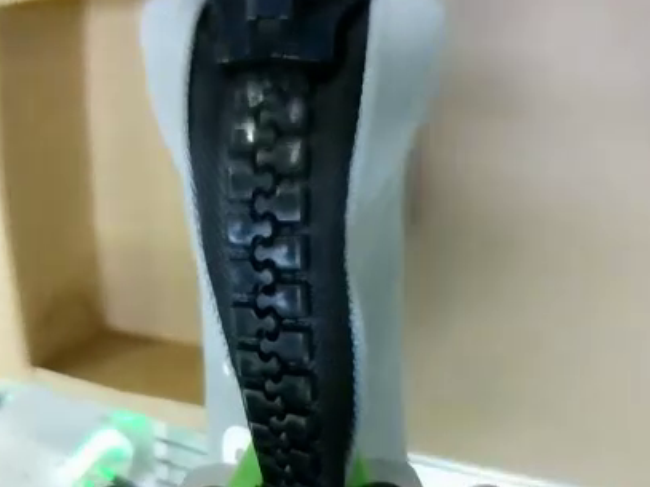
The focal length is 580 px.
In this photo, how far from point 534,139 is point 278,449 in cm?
24.1

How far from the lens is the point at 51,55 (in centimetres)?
30.8

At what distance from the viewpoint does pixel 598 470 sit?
31.8cm

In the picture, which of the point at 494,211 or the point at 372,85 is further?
the point at 494,211

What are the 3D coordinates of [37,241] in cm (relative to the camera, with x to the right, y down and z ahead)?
(-16.8, -0.3, 31.3)

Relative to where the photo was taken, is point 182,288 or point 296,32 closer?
point 296,32

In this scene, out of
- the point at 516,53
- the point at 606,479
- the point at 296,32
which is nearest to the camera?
the point at 296,32

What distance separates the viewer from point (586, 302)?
299 millimetres

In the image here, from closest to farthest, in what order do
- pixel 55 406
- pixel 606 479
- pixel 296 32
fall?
pixel 296 32 < pixel 606 479 < pixel 55 406

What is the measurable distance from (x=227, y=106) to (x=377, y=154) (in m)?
0.027

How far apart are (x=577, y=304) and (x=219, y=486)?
25.3 centimetres

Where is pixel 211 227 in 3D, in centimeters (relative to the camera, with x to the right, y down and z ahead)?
(-1.9, -0.3, 9.5)

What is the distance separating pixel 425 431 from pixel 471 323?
0.077m

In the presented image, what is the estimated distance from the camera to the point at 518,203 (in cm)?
29.8

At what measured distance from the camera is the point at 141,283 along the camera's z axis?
0.371 meters

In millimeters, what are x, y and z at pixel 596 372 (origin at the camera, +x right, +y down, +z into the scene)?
(158, 71, 306)

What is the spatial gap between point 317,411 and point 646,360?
10.87 inches

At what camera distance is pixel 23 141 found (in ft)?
0.969

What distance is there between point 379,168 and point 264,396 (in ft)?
0.144

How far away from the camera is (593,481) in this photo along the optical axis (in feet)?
1.051

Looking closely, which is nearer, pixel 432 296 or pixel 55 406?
pixel 432 296

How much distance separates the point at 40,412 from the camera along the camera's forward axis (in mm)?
544

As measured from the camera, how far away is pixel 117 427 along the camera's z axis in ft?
1.897
